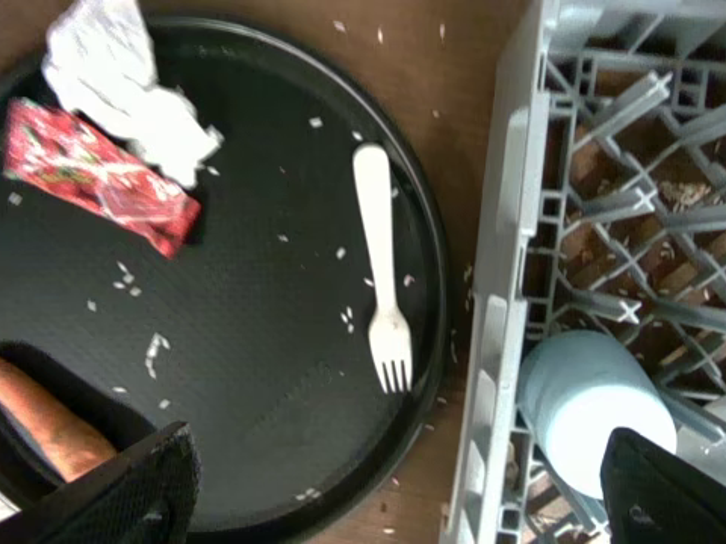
Horizontally, the red snack wrapper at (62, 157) is offset from the gripper to the left.
The camera sees the white fork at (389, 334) at a depth of 0.311 meters.
Looking through the wrist camera, the vertical separation between the gripper's forward line and the red snack wrapper is 0.005 meters up.
In camera coordinates, the red snack wrapper has a depth of 0.323 meters.
Centering the tool tip on the carrot calls for a sideways translation of 0.206 meters to the left.
